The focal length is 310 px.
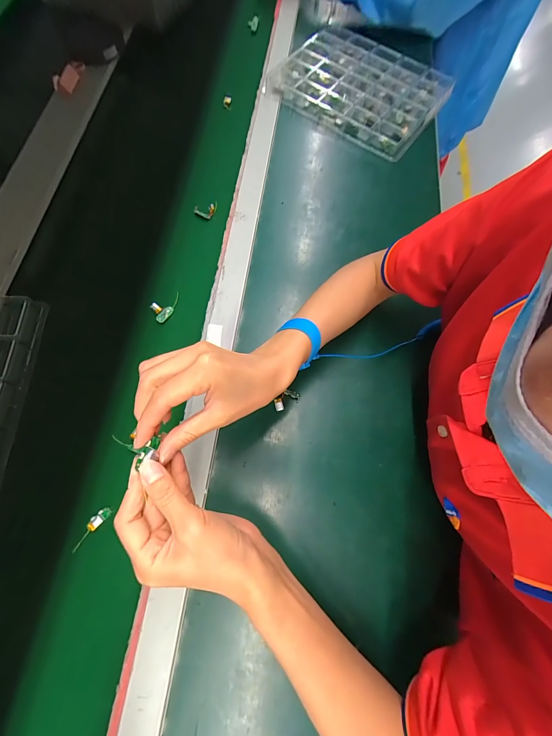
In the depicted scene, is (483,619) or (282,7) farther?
(282,7)

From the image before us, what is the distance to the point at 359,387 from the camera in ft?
1.358

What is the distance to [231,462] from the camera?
0.373 meters

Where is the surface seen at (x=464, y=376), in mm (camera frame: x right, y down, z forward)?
(147, 6, 238)

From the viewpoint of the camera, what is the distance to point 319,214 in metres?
0.501

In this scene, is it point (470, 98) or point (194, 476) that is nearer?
point (194, 476)

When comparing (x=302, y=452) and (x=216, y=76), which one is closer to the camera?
(x=302, y=452)

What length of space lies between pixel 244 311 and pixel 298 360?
0.176 metres

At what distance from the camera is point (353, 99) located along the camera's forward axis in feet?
1.860

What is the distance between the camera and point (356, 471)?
37.3 cm

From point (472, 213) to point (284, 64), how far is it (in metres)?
0.578

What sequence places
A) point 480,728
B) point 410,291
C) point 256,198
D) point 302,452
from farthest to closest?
point 256,198
point 302,452
point 410,291
point 480,728

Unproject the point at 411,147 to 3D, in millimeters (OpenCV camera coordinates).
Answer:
(243, -395, 549)

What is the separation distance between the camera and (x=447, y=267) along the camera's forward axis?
0.295 m

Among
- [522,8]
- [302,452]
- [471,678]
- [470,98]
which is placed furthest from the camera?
[470,98]

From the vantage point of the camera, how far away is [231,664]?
12.17 inches

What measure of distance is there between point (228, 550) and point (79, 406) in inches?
20.95

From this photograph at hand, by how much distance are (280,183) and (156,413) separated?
1.492 feet

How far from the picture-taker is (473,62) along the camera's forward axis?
0.702 meters

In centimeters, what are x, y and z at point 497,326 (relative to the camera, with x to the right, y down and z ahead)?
(17.1, -3.2, 23.6)

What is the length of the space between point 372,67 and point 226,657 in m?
0.947

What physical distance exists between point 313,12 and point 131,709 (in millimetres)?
1335

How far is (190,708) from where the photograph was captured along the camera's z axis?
29.6 cm
